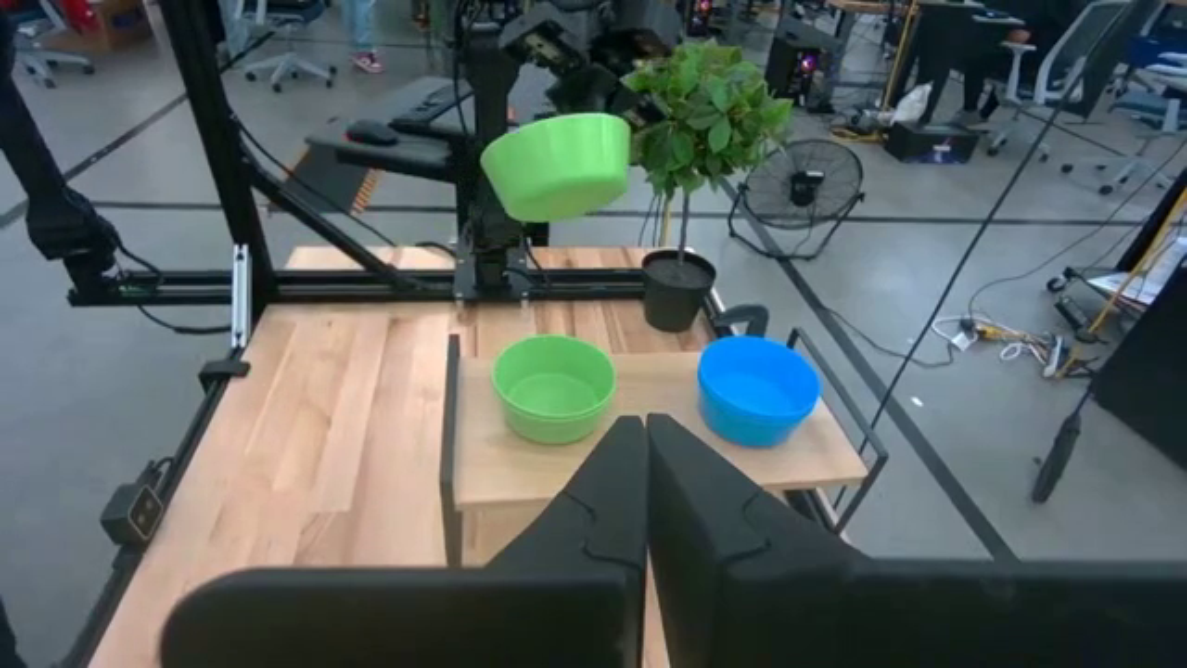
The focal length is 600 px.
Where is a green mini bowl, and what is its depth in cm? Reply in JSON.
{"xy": [553, 372], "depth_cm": 63.1}
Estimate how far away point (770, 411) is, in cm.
60.6
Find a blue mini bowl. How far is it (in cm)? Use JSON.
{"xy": [755, 377], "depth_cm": 63.1}
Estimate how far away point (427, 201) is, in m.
3.08
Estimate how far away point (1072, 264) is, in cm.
310.5
